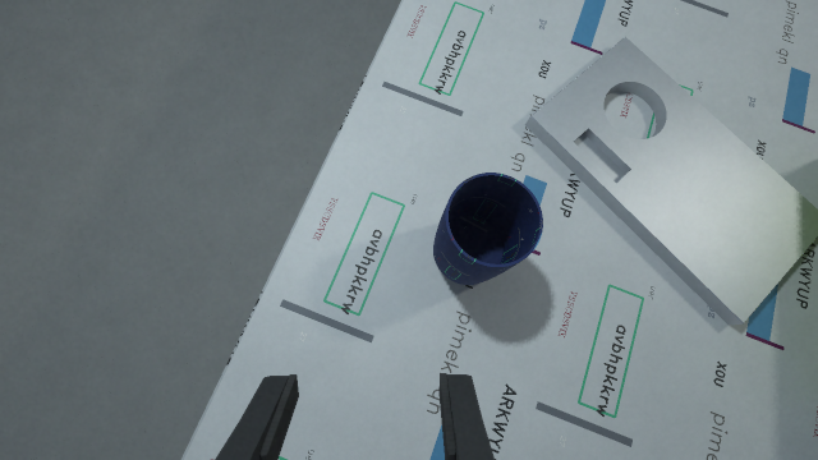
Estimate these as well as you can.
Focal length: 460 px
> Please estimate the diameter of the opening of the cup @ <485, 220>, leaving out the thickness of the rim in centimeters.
About 4.6 centimeters
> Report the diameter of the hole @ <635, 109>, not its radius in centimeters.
About 4.5 centimeters
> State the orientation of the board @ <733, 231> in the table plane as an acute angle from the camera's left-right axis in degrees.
About 48°
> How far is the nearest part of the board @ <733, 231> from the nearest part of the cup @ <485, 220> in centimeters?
About 7.2 centimeters
